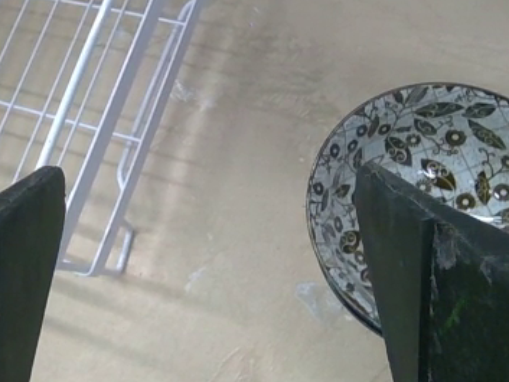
<question>Gripper fingertips to the grey leaf-patterned ceramic bowl at (465, 143), straight line: more than 100 millimeters? Write 1 for yes and 0 for no.</question>
<answer>1</answer>
<question>The grey leaf-patterned ceramic bowl at (465, 143) is the target. Does the dish rack at (19, 32) need to go farther from the camera or closer to it to reach it? Answer with one word.</question>
<answer>Closer</answer>
<question>Which way must the grey leaf-patterned ceramic bowl at (465, 143) move to reach the dish rack at (19, 32), left or right?</question>
<answer>Left</answer>
<question>Answer up or down. In the frame, which way is the dish rack at (19, 32) from the grey leaf-patterned ceramic bowl at (465, 143)?</question>
<answer>Up</answer>
